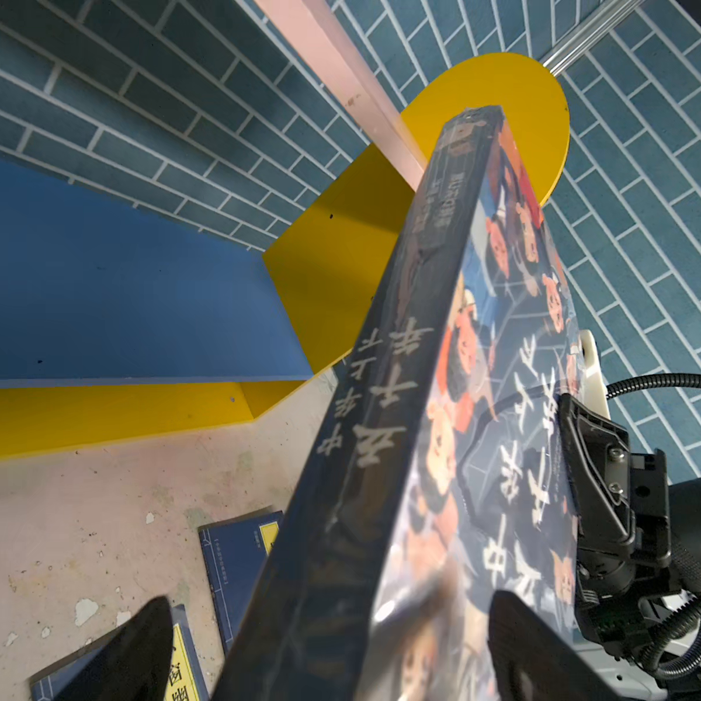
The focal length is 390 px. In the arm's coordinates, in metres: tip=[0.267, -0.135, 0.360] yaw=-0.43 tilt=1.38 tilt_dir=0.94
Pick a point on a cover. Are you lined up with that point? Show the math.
Cover: pixel (432, 512)
Where the gripper would land if lowered straight down: (326, 611)
Error right in the picture ≈ 0.000 m
Error up in the picture ≈ 0.011 m
Picture right, in the arm's axes = (cos(yaw), sin(yaw)) = (cos(-0.43), sin(-0.43)) = (0.909, -0.417)
Picture up, in the arm's axes = (-sin(yaw), cos(yaw)) = (0.417, 0.909)
Move = error right × picture right + error up × picture up = 0.000 × (0.909, -0.417) + 0.011 × (0.417, 0.909) = (0.005, 0.010) m
Goal = tip + move = (0.267, -0.135) + (0.005, 0.010) = (0.272, -0.125) m
Distance to move = √(0.005² + 0.010²) = 0.011 m
Lined up (within 0.02 m)? 0.011 < 0.02, so yes
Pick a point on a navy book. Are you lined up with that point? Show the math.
Navy book: pixel (237, 541)
Where the gripper would land if lowered straight down: (326, 611)
Error right in the picture ≈ 0.194 m, after correcting for the viewing angle (in raw pixels, the point is left of the landing spot)
Error up in the picture ≈ 0.206 m
Picture right, in the arm's axes = (cos(yaw), sin(yaw)) = (cos(-0.43), sin(-0.43)) = (0.909, -0.417)
Picture up, in the arm's axes = (-sin(yaw), cos(yaw)) = (0.417, 0.909)
Move = error right × picture right + error up × picture up = 0.194 × (0.909, -0.417) + 0.206 × (0.417, 0.909) = (0.262, 0.106) m
Goal = tip + move = (0.267, -0.135) + (0.262, 0.106) = (0.529, -0.029) m
Distance to move = √(0.262² + 0.106²) = 0.283 m
Lined up (within 0.02 m)? 0.283 ≥ 0.02, so no
